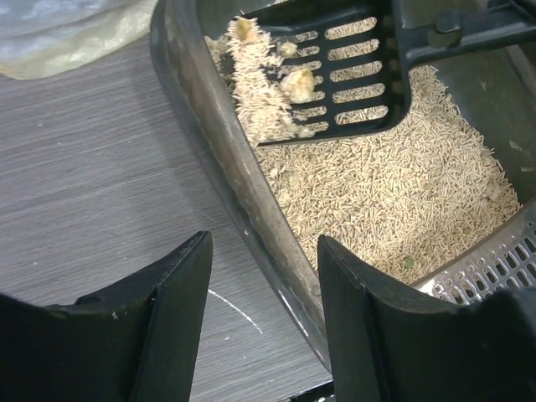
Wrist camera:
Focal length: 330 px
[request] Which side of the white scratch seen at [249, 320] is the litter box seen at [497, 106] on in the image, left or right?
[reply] Right.
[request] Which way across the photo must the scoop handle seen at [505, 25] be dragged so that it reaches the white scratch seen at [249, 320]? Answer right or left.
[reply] Left.
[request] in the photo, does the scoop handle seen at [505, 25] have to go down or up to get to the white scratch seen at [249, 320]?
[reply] Down.
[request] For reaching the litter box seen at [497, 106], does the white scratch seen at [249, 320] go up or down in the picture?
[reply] Up.
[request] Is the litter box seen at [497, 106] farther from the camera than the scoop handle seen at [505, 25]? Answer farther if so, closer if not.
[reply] Farther.
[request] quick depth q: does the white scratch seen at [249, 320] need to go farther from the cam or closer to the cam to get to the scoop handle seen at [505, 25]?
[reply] Closer.
